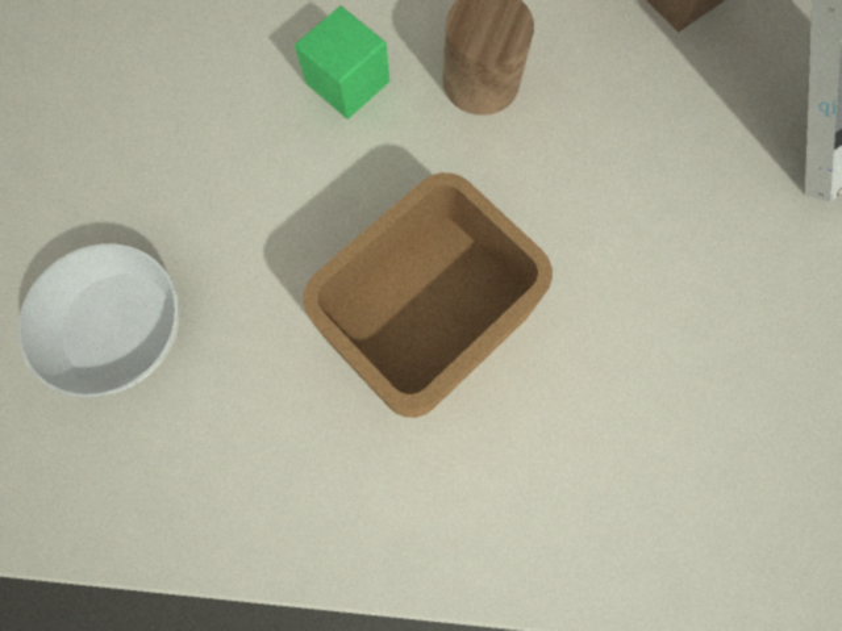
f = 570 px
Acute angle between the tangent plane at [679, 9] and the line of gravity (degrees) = 0
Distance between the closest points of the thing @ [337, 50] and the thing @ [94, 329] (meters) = 0.132
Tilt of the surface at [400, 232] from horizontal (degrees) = 90
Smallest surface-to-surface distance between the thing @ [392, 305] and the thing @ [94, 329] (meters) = 0.066
